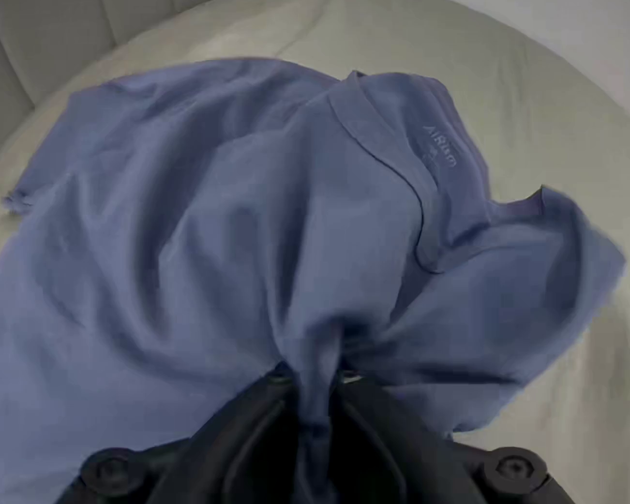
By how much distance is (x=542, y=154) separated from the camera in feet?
0.605

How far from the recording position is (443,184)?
0.130 m

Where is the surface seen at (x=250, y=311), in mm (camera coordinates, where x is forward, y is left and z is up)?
(119, 28, -26)

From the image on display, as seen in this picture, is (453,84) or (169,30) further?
(169,30)

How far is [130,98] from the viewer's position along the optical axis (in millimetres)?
184

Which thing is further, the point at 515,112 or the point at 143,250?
the point at 515,112

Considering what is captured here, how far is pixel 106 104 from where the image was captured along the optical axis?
0.184 meters

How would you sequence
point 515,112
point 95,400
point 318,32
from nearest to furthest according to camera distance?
point 95,400
point 515,112
point 318,32

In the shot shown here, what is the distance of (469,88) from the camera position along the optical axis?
0.220 metres

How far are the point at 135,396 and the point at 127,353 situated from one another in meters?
0.023

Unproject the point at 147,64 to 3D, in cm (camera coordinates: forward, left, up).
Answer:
(23.1, 19.5, 21.7)

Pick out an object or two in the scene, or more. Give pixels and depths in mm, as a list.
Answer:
- blue shirt (170,256): 127 mm

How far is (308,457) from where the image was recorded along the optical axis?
0.085 metres

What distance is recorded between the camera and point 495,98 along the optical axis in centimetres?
21.8

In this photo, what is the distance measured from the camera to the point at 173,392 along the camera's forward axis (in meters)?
0.111

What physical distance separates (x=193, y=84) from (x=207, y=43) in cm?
12.8

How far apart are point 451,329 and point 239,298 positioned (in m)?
0.098

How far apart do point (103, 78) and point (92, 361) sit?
0.328 metres
